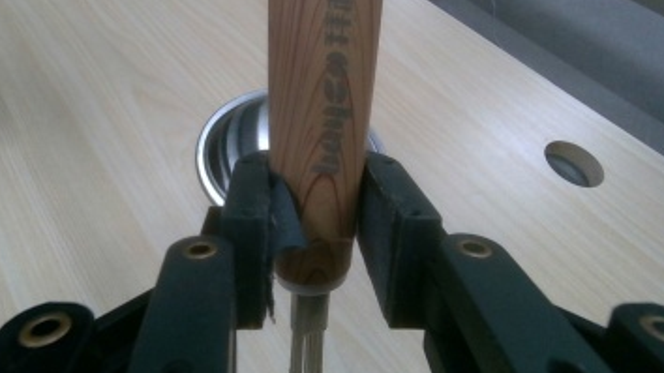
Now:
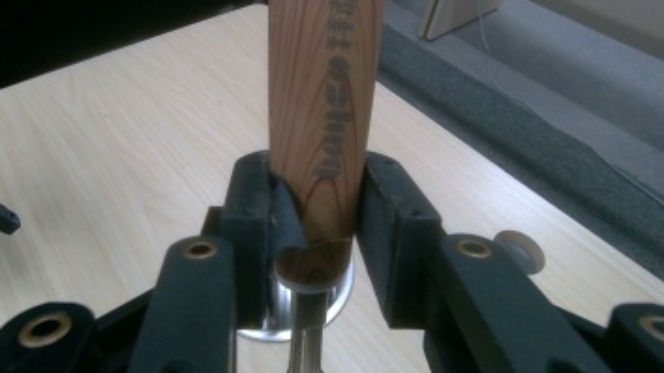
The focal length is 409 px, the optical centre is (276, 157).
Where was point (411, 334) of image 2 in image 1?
hidden
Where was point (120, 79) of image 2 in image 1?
out of view
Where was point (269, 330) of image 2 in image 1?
hidden
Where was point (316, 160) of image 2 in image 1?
moved
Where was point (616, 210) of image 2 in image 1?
hidden
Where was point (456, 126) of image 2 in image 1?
hidden
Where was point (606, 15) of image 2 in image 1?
out of view
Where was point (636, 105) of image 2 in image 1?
[637, 75]
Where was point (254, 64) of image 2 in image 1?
out of view
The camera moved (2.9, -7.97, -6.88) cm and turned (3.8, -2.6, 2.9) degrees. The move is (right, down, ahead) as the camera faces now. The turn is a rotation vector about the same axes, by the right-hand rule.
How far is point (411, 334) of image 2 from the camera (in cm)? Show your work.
Match in image 1: hidden, so can't triangulate
Depth ≈ 34.6 cm
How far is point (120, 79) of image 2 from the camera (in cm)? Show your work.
Match in image 1: out of view, so can't triangulate
Depth ≈ 55.1 cm
